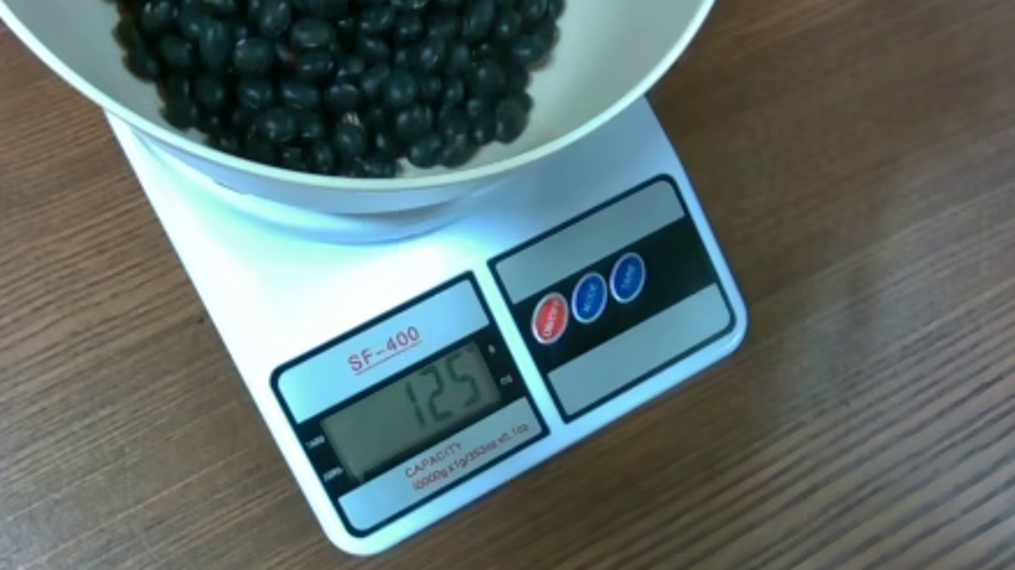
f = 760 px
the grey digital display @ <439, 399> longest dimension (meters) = 0.051
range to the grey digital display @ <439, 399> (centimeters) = 22.5
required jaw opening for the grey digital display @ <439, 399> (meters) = 0.021
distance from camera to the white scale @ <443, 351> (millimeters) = 225
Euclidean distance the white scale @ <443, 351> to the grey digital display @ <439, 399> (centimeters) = 1.5
